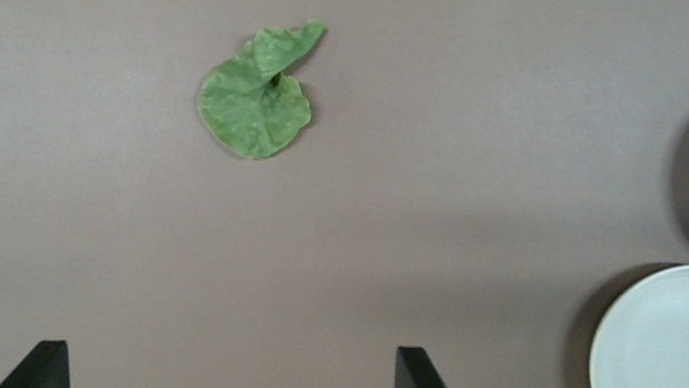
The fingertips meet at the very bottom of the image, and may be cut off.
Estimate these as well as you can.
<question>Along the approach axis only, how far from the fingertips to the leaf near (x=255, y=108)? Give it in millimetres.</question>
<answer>I'd say 372 mm.</answer>
